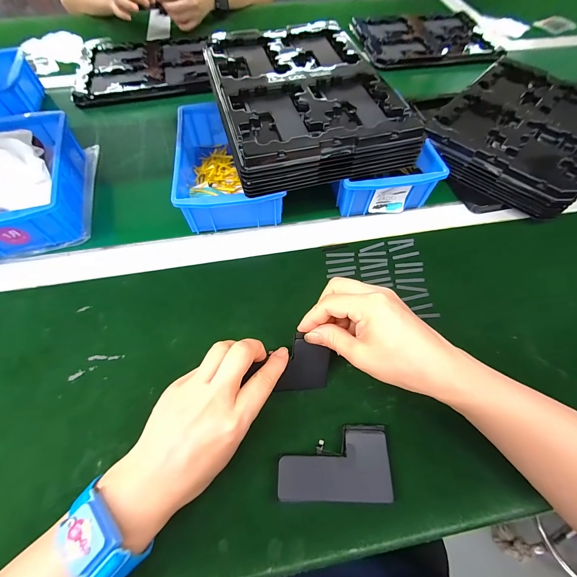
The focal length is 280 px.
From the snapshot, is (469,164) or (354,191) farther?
(469,164)

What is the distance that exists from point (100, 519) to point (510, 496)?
0.313 meters

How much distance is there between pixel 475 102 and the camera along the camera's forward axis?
0.449 m

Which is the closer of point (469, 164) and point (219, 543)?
point (219, 543)

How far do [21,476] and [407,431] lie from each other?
1.147ft

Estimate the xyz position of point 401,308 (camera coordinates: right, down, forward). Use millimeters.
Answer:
(86, 15, 213)

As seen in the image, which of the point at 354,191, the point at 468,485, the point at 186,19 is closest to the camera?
the point at 468,485

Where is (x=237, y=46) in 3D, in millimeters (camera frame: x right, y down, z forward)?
(-73, -350, 404)

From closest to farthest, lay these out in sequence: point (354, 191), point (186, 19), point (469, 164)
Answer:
1. point (354, 191)
2. point (469, 164)
3. point (186, 19)

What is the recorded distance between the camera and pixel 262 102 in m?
0.345

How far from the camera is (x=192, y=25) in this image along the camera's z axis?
631 millimetres

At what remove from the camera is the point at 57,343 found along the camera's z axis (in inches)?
11.75

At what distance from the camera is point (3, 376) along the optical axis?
0.281 m

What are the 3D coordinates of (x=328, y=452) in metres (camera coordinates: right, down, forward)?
(0.036, 0.147, 0.250)

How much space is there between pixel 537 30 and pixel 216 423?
1.104 m

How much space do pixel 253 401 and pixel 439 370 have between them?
137mm

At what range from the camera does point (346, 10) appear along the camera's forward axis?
0.699 m

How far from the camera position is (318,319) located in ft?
0.795

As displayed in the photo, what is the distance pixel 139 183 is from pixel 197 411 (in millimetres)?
387

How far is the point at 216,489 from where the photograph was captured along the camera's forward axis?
0.776 ft

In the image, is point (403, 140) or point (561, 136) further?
point (561, 136)

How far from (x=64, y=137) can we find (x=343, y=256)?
411 millimetres

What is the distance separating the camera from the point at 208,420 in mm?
197
